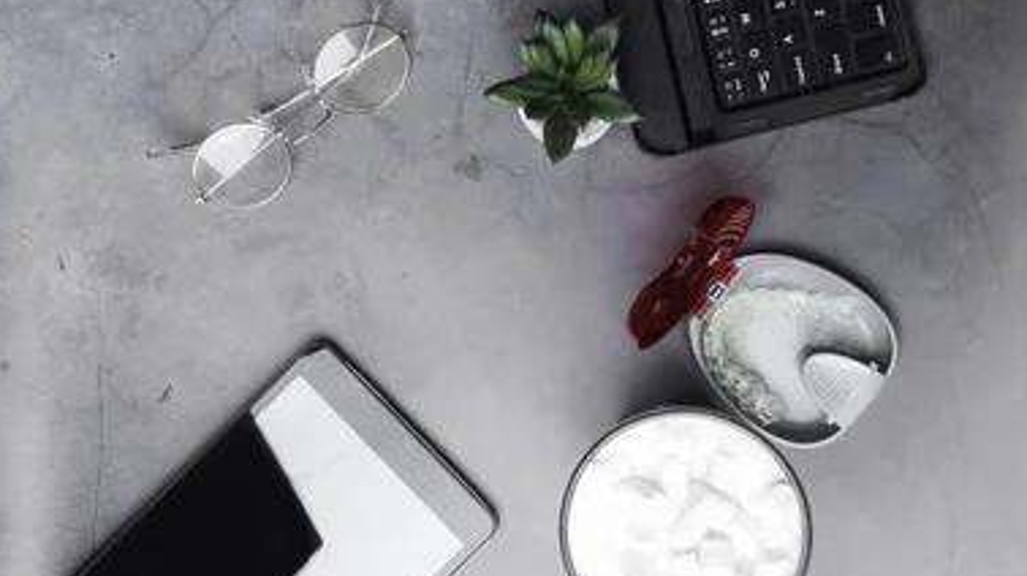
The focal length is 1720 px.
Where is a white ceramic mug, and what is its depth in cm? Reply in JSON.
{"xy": [686, 542], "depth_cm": 76.7}
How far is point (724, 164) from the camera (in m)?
0.79
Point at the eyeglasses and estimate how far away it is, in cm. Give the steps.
Location: (278, 131)
Opposite edges: (196, 196), (408, 31)
Size in the image = sqrt((408 - 196)^2 + (196 - 31)^2) = 269 px
Real size: about 12.6 cm
Depth = focal length * real size / size in the image = 1720 * 12.6 / 269 = 80.6 cm
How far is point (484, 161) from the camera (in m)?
0.80
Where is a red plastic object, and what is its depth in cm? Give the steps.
Location: (694, 273)
Opposite edges: (637, 340), (748, 202)
Size in the image = sqrt((748 - 637)^2 + (340 - 202)^2) = 177 px
Real size: about 8.0 cm
Depth = focal length * real size / size in the image = 1720 * 8.0 / 177 = 77.7 cm
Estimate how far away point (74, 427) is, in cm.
82.3
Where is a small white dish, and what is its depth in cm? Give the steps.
Location: (791, 343)
Opposite edges: (715, 297), (884, 381)
Size in the image = sqrt((884 - 715)^2 + (381 - 297)^2) = 189 px
Real size: about 8.6 cm
Depth = focal length * real size / size in the image = 1720 * 8.6 / 189 = 78.3 cm
